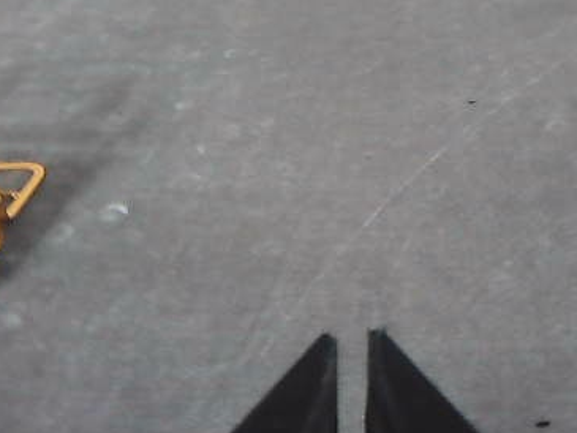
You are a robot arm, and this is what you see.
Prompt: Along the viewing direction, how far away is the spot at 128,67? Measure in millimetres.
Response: 521

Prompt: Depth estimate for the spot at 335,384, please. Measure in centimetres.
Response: 10.7

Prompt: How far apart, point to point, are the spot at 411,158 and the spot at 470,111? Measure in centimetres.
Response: 6.4

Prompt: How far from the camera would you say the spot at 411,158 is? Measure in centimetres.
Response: 38.6

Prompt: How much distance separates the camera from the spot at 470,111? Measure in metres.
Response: 0.422

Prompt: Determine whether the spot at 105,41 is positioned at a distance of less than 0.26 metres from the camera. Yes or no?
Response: no

